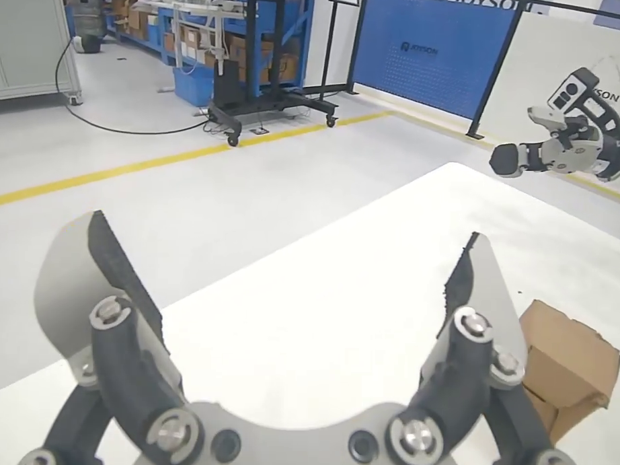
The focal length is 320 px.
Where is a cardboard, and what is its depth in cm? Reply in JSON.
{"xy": [571, 373], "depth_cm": 23.8}
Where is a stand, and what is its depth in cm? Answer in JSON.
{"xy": [230, 101], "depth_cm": 235.6}
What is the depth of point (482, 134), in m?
2.913
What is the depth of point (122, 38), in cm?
489.8
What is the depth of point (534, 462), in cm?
6.2
